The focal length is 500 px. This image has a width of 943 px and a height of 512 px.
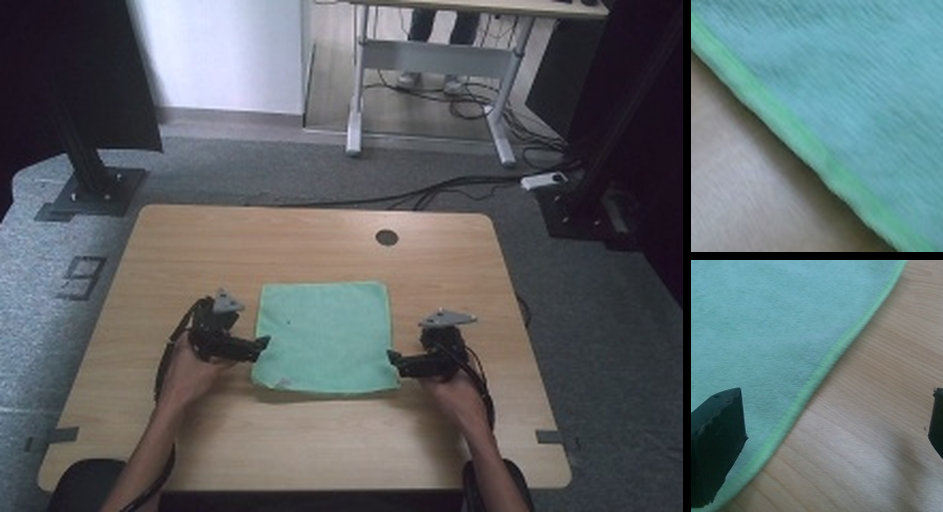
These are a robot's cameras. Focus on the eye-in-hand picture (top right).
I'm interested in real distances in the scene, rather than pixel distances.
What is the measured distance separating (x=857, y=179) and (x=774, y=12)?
5.6 cm

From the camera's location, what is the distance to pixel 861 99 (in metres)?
0.142

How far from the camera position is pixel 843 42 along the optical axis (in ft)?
0.488

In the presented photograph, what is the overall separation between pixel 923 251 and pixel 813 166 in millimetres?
33

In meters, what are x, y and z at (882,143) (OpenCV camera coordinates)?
(0.017, 0.004, 0.137)

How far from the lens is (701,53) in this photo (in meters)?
0.139

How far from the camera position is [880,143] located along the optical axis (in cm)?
13.7

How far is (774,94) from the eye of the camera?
138mm

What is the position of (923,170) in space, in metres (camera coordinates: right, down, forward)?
(0.027, 0.011, 0.135)

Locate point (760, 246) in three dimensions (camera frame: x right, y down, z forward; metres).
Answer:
(-0.014, 0.029, 0.120)

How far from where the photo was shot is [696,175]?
0.410 feet

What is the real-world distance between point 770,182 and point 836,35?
0.164 feet

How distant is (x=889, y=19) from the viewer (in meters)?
0.155

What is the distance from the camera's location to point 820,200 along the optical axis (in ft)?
0.419

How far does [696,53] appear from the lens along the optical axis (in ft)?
0.458

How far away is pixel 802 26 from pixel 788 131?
0.114 ft

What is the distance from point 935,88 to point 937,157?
2.1cm
